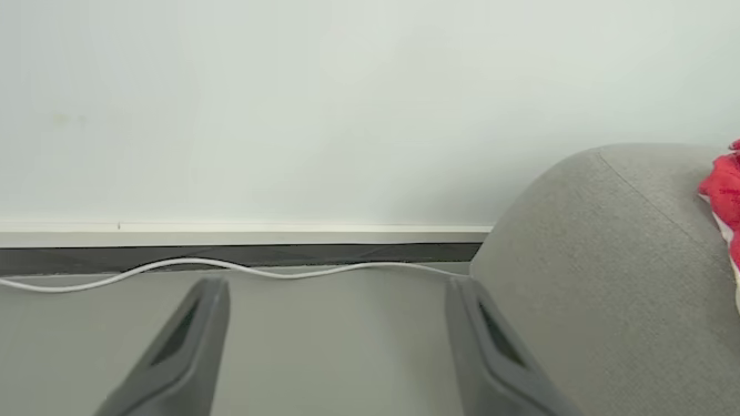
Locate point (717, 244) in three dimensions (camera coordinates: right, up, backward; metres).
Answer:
(0.272, -0.030, -0.448)

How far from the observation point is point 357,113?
0.571 m

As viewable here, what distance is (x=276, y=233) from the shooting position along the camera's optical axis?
621 mm

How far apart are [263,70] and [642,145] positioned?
0.373 metres

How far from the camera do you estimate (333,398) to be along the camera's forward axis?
1.768ft

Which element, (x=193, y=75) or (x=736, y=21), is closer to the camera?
(x=193, y=75)

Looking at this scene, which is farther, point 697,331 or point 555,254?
point 555,254

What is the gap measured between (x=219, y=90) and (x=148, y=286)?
0.725 ft

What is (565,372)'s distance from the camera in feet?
1.643

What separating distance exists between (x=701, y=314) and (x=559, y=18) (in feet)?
1.079

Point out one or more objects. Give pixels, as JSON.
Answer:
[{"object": "white cable", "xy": [183, 261]}]

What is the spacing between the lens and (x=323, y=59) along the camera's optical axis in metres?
0.512

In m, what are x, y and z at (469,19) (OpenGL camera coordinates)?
(0.094, 0.179, -0.553)

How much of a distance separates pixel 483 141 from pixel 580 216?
195 millimetres

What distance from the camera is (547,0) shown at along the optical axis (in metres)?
0.576

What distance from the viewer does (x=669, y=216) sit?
1.556 feet

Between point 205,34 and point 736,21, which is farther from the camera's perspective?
point 736,21

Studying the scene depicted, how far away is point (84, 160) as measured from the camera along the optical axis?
0.470m
